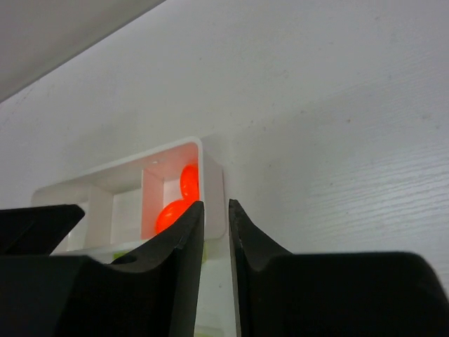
The white three-compartment tray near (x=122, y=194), left of the hand or right of it?
(a) left
(b) right
(a) left
Approach-axis distance from fingertips to the white three-compartment tray, please.
(a) 5 cm
(b) 8 cm
(c) 13 cm
(c) 13 cm
